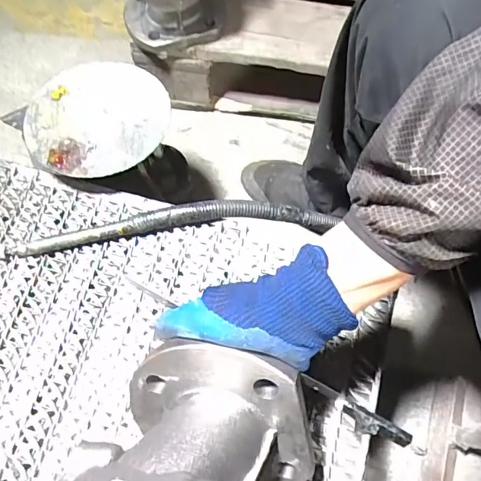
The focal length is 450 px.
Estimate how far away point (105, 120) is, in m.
0.52
